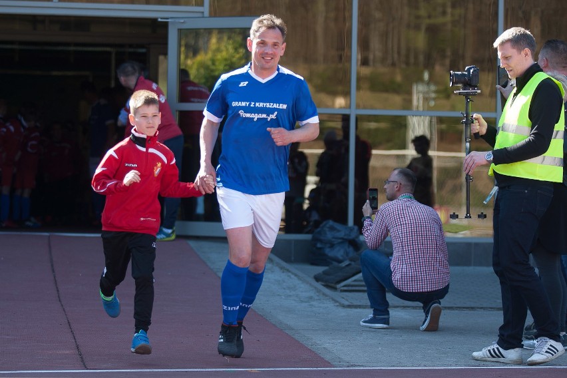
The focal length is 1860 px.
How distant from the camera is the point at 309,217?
23047mm

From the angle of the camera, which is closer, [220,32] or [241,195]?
[241,195]

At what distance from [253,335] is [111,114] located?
12.4 metres

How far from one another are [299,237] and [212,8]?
119 inches

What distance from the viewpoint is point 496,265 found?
37.8 feet

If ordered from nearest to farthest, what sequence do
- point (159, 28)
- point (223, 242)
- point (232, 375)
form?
point (232, 375), point (223, 242), point (159, 28)

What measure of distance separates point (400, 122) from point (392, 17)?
130 centimetres

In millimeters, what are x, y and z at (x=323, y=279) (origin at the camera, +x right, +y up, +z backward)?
(389, -892, -18297)

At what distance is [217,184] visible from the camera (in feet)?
36.7

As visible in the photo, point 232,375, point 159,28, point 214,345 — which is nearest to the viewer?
point 232,375

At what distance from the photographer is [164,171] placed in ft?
37.4

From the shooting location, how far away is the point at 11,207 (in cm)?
2656

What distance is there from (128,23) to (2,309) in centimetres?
1614

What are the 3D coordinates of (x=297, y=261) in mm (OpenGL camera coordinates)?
(175, -891, -22766)

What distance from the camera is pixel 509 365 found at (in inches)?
436

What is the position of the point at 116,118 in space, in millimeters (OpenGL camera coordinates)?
(-2225, 946, -24859)

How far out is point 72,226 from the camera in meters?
27.0

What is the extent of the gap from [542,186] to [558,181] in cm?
14

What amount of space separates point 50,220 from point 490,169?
17363mm

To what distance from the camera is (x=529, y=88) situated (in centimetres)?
1095

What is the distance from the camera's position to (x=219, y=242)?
70.7 ft

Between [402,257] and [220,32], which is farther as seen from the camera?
[220,32]
